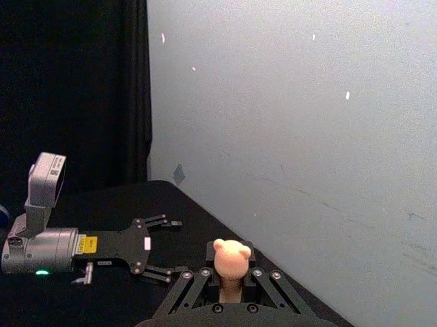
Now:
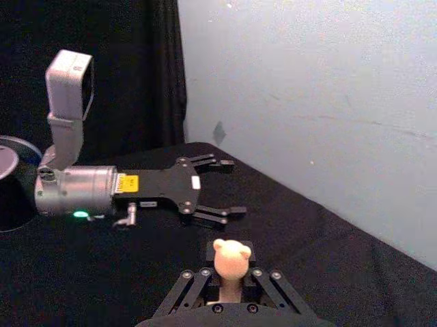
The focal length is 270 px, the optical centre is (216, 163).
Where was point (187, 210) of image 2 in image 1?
[137, 270]
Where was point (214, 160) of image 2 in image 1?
[165, 221]
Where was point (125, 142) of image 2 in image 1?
[88, 176]
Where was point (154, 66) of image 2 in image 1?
[122, 107]
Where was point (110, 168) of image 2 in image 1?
[73, 230]
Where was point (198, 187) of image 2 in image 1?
[149, 248]
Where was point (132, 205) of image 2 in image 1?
[90, 264]
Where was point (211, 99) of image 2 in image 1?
[173, 143]
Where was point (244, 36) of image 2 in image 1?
[204, 97]
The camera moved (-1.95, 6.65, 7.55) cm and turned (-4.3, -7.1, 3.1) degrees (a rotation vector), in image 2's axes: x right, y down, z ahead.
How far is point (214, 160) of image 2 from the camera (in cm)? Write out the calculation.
In image 1: (165, 221)
Lens distortion: small
With the camera's turn undone = (165, 221) rotated by (4.3, 7.1, -3.1) degrees = (202, 201)
Parallax in y = 201 − 160 = 41 px
Pixels from centre = 201 − 163 = 38 px
Depth = (focal length × move down − pixels from centre × move ahead) / parallax = (270 × 6.65 − 38 × 7.55) / 41 = (1795.5 − 286.9) / 41 = 1508.6 / 41 = 36.8 cm
